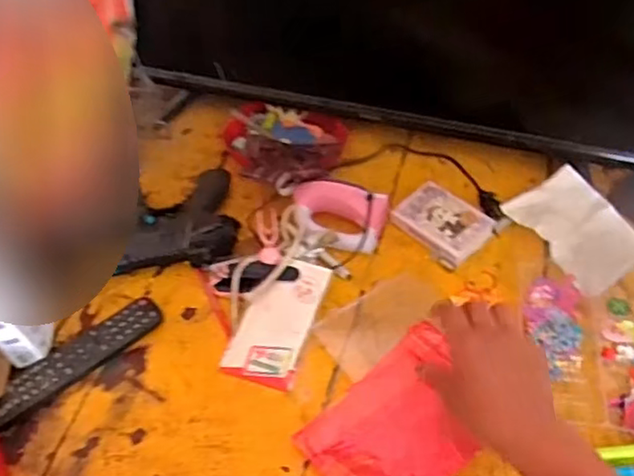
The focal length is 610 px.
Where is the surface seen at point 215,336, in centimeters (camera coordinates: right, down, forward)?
(-11.3, 11.0, 68.7)

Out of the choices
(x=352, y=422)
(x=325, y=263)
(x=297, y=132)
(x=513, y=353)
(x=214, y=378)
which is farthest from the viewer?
(x=297, y=132)

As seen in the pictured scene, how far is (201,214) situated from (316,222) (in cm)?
14.3

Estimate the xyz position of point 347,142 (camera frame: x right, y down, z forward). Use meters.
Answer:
(0.043, -0.134, 0.873)

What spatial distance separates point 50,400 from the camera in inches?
25.23

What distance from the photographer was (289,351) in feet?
2.137

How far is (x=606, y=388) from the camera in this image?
638mm

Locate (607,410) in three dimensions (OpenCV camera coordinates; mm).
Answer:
(284, 169, 583)

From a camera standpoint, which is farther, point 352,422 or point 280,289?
point 280,289

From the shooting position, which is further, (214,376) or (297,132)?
(297,132)

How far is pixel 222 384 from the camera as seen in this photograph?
0.645 meters

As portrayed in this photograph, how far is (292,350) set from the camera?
652mm

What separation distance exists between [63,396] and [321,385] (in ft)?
0.885

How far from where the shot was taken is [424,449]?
57.5 cm

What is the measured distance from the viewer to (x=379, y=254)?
2.439ft

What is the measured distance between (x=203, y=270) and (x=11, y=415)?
24.9cm

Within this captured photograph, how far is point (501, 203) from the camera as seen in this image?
77.1 centimetres

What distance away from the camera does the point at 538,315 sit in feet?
2.186

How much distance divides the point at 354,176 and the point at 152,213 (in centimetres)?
26.8

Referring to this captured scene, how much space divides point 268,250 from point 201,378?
0.165m

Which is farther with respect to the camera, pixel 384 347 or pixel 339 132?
pixel 339 132

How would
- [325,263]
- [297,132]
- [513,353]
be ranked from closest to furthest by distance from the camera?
[513,353], [325,263], [297,132]

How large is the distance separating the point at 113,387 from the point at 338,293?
0.871 feet
